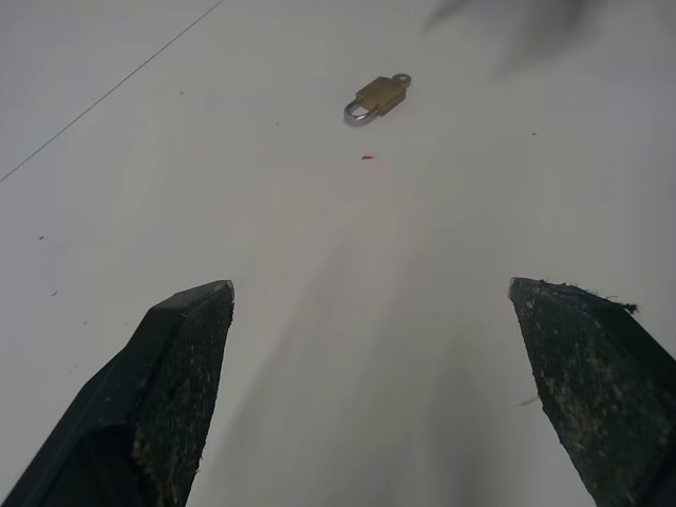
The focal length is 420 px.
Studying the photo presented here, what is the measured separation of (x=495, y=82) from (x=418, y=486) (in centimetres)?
23.6

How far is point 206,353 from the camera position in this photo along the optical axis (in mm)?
83

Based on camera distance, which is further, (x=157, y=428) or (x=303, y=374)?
(x=303, y=374)

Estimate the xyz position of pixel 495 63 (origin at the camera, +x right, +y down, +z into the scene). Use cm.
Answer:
(10.4, -12.4, 27.1)

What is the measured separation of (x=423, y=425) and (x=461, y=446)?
0.053 ft

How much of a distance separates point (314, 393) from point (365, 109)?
17.8 cm

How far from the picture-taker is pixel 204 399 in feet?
0.263

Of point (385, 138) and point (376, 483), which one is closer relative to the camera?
point (376, 483)

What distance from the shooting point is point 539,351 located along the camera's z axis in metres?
0.090

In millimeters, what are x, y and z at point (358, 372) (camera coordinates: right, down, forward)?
(8, 48, 165)

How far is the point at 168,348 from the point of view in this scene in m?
0.066

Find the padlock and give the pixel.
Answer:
(378,96)

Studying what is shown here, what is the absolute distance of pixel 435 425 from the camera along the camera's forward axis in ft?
0.453

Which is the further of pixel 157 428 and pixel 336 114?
pixel 336 114

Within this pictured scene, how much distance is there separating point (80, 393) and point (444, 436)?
0.110 m

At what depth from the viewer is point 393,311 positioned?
0.180 m

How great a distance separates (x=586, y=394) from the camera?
0.073 metres

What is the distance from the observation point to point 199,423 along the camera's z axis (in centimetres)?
7.6
